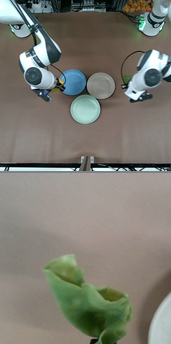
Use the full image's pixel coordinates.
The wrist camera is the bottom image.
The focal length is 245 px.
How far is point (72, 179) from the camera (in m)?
0.25
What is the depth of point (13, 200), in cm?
26.0
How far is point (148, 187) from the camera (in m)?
0.25
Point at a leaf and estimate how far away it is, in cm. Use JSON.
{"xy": [88, 306], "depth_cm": 13.3}
